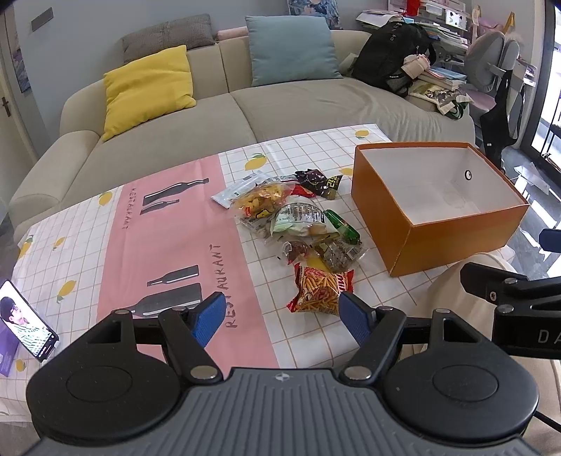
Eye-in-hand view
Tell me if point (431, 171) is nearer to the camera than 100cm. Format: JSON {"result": true}
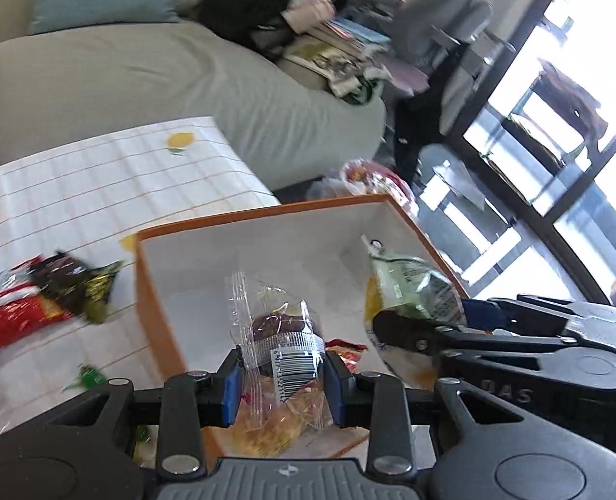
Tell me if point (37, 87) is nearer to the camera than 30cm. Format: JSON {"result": false}
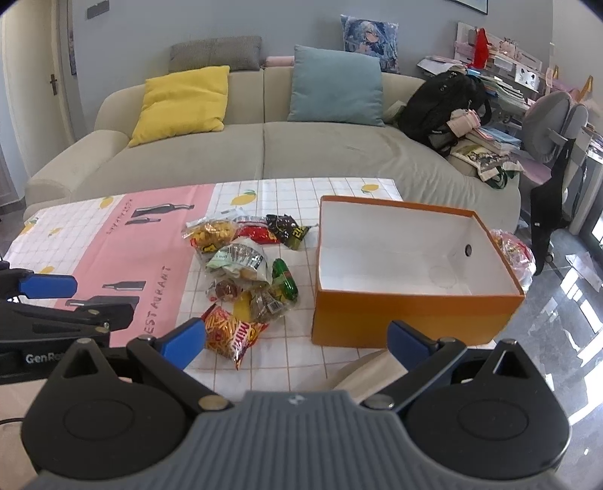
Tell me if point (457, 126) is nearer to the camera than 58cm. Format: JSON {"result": false}
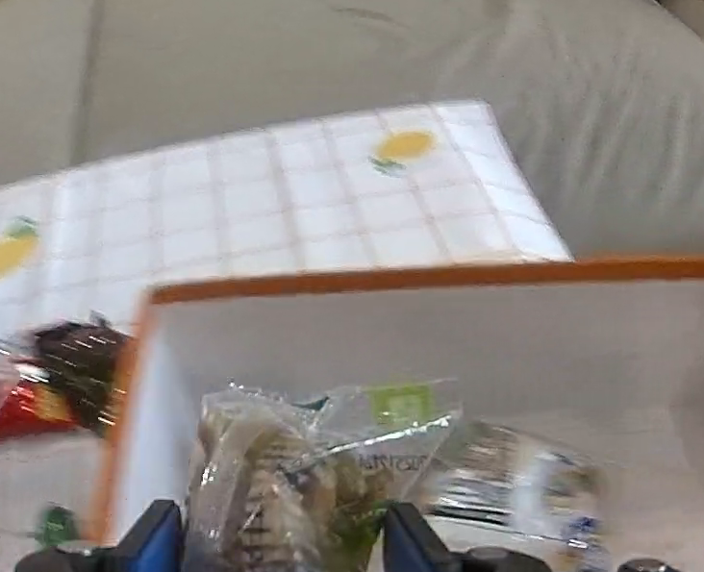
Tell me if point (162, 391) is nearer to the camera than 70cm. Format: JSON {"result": true}
